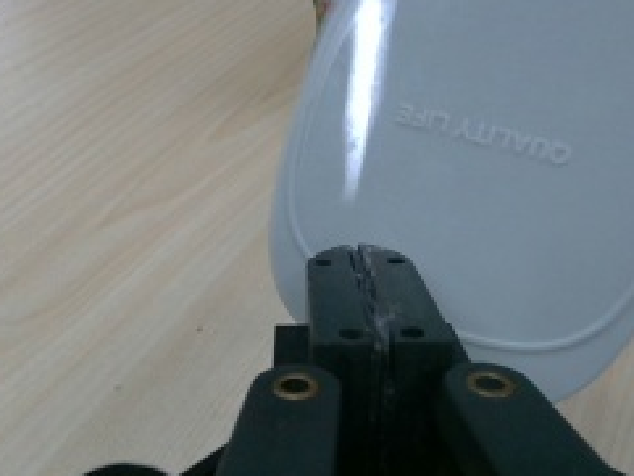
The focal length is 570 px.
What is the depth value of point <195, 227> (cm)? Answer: 28.5 centimetres
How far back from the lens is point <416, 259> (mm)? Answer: 130 millimetres
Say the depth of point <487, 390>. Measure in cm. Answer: 7.4 centimetres
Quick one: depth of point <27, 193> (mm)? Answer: 298 millimetres
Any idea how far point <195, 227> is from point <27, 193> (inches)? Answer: 3.7 inches
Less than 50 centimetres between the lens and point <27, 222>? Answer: Yes
